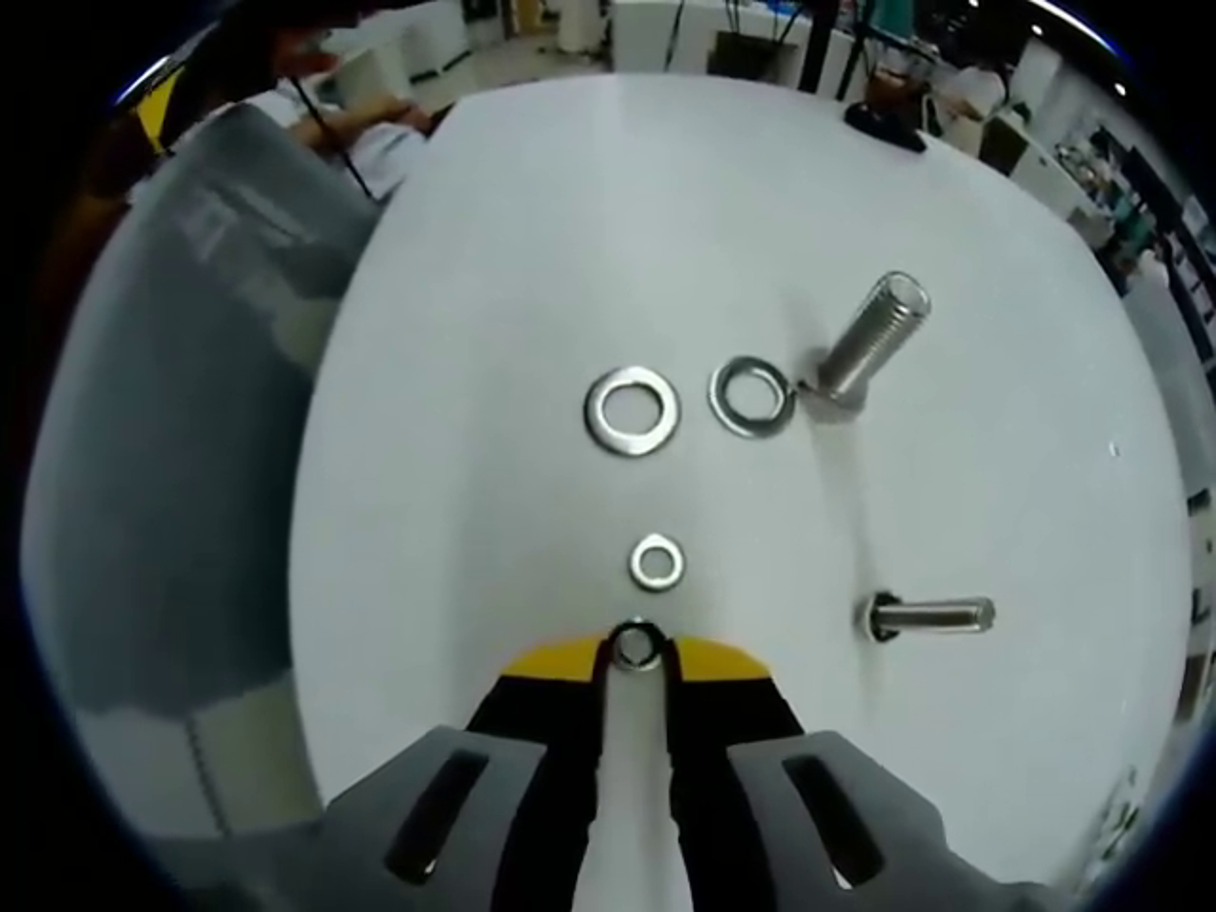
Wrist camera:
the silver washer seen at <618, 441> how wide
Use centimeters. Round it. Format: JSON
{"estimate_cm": 3}
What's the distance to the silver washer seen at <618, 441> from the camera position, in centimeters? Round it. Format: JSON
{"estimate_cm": 14}
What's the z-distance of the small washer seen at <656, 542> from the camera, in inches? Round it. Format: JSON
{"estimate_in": 5}
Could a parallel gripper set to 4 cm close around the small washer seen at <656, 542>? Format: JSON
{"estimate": true}
